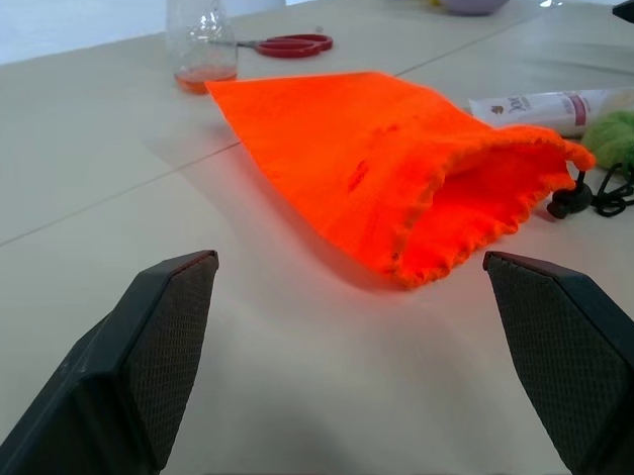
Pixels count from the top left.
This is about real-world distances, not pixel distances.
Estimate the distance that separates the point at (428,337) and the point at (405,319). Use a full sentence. The 3D distance between the point at (428,337) and the point at (405,319) comes to 11 millimetres.
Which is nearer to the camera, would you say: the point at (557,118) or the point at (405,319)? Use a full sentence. Out of the point at (557,118) and the point at (405,319), closest to the camera is the point at (405,319).
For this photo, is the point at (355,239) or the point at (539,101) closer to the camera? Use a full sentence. Comparing the point at (355,239) with the point at (539,101), the nearer to the camera is the point at (355,239).
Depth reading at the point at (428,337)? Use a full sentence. From the viewpoint of this photo, the point at (428,337) is 147 millimetres away.
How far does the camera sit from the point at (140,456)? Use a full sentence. The camera sees the point at (140,456) at a depth of 66 millimetres.
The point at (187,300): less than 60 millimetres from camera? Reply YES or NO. NO
